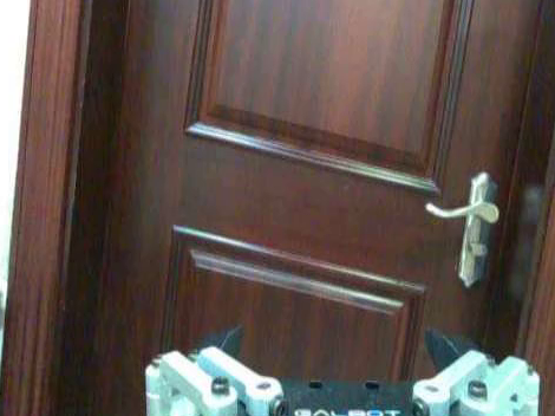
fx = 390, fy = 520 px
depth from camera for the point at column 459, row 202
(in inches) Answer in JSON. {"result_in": 24.7}
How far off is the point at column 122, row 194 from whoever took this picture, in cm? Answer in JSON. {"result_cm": 67.9}
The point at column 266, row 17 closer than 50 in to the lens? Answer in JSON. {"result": true}
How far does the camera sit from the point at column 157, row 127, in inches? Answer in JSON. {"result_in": 26.2}
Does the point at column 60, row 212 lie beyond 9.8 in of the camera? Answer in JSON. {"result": true}
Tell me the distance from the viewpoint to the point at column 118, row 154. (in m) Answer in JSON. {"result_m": 0.671}
